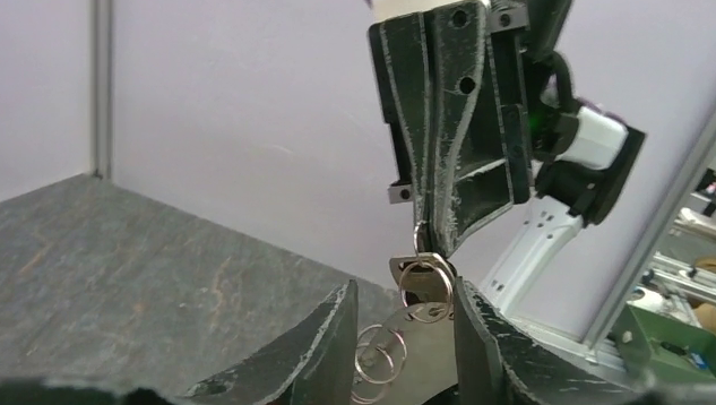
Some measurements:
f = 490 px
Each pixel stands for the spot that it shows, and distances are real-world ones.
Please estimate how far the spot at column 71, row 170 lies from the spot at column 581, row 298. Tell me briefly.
They're about 99.0 cm apart.
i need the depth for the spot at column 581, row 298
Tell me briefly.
Approximately 84.1 cm.
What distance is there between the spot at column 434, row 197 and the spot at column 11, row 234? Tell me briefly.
Roughly 81.7 cm in a straight line.
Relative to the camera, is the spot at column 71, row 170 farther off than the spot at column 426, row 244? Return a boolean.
True
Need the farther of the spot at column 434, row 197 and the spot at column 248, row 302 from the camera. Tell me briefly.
the spot at column 248, row 302
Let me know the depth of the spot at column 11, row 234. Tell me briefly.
Maybe 79.2 cm.
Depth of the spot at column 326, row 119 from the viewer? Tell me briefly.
About 87.6 cm from the camera.
